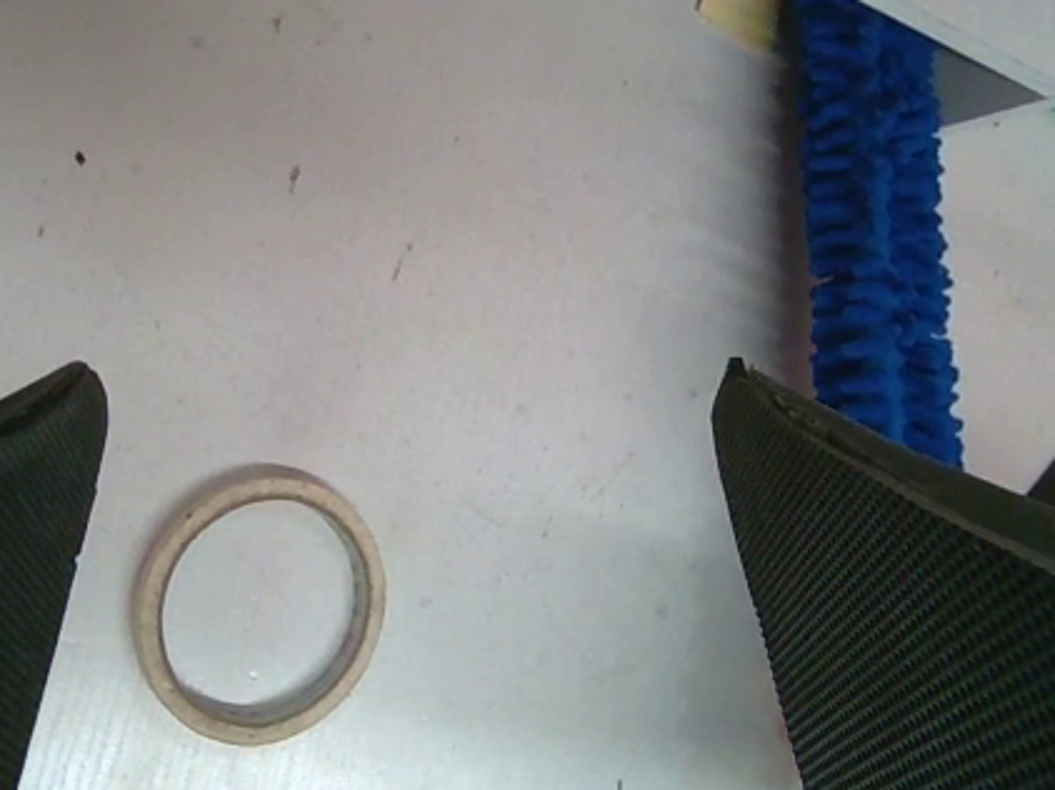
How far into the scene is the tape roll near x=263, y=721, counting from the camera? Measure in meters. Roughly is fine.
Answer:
About 0.35 m.
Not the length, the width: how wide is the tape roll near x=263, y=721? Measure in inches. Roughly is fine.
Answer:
About 4 in.
